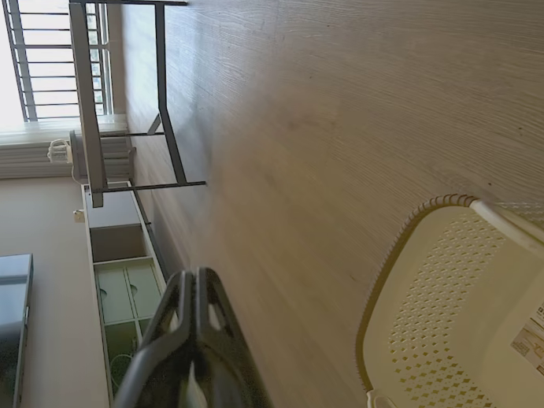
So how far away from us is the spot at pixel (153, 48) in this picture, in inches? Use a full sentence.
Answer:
The spot at pixel (153, 48) sits 86.6 inches from the camera.
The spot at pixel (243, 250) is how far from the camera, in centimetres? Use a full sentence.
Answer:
From the viewpoint of this photo, the spot at pixel (243, 250) is 127.2 centimetres away.
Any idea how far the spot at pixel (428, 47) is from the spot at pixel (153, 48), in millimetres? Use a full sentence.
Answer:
The vector from the spot at pixel (428, 47) to the spot at pixel (153, 48) has a length of 1960 millimetres.
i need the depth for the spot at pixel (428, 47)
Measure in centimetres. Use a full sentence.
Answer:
The spot at pixel (428, 47) has a depth from the camera of 59.7 centimetres.
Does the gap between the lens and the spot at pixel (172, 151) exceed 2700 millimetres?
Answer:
No.
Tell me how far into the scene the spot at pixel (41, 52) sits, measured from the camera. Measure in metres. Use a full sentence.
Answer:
In camera coordinates, the spot at pixel (41, 52) has a depth of 2.966 metres.
